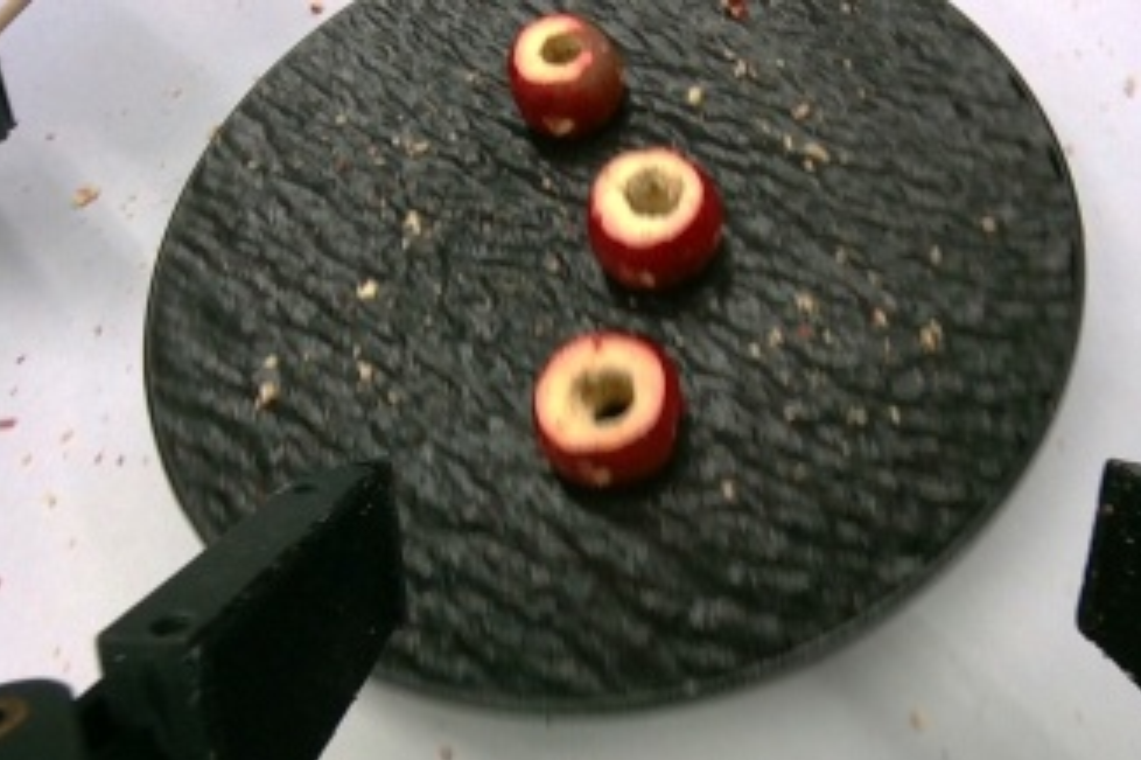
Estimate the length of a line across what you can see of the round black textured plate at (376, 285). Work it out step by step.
True size ≈ 19.8 cm
Edge pixels: (148, 353), (1072, 353)
Apparent size = 1072 - 148 = 924 px
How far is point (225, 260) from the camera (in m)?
0.18
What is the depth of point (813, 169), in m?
0.18
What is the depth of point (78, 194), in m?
0.22
